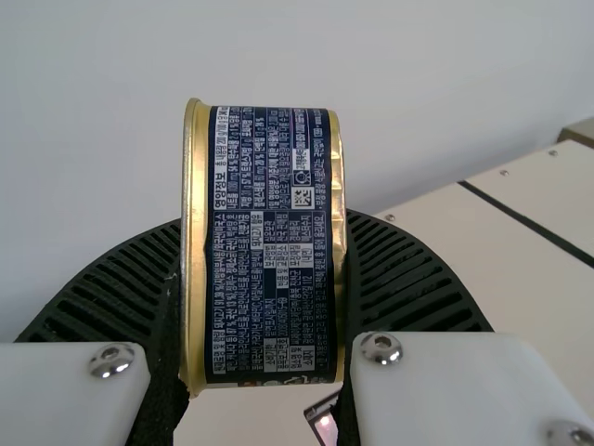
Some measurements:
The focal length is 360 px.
Input: Who is nearer to the camera, point (148, 325) or the can at (270, 242)?
Output: It looks like point (148, 325) is nearer.
Input: how far away is point (182, 80) from the camera in this shot
Answer in cm.
Output: 37.4 cm or so.
Input: Point (162, 235) — depth in cm?
Output: Point (162, 235) sits about 11.3 cm away.
